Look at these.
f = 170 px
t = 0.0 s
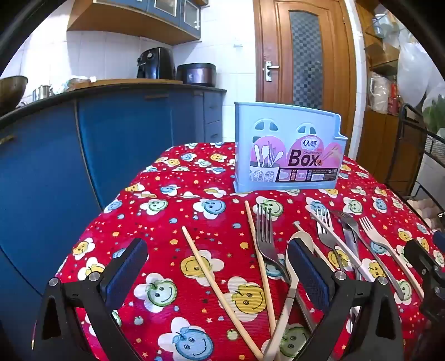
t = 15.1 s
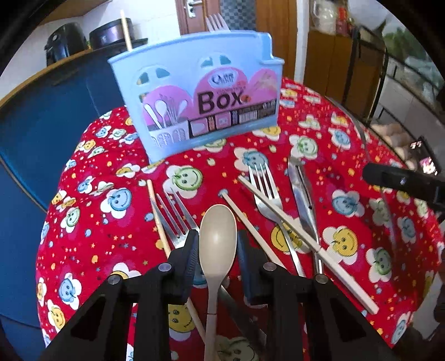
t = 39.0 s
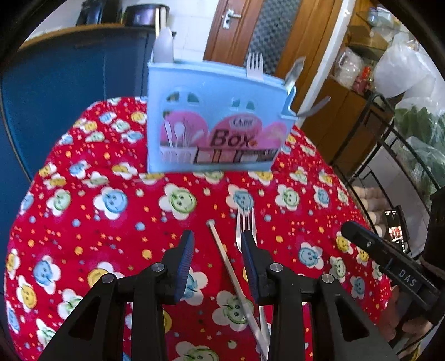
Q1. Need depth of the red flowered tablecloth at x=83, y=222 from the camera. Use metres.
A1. About 0.135m

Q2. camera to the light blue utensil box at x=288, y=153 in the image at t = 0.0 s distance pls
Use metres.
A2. About 0.220m

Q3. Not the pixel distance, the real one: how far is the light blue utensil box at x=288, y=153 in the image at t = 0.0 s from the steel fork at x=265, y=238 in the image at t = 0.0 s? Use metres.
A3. About 0.124m

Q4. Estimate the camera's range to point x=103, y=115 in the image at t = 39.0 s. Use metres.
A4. About 0.276m

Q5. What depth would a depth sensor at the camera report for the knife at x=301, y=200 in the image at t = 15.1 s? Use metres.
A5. About 0.145m

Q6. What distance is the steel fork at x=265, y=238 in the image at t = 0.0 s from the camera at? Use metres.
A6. About 0.167m

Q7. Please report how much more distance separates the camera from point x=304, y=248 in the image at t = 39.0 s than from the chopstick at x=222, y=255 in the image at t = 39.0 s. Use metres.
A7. About 0.030m

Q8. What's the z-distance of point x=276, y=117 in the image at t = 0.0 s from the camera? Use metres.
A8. About 0.200m

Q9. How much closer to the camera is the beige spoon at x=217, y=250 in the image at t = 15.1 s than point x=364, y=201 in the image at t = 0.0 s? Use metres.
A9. 0.098m

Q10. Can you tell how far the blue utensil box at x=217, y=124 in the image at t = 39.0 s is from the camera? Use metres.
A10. About 0.167m

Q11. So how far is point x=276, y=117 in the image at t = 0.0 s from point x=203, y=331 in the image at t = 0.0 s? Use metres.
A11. About 0.239m

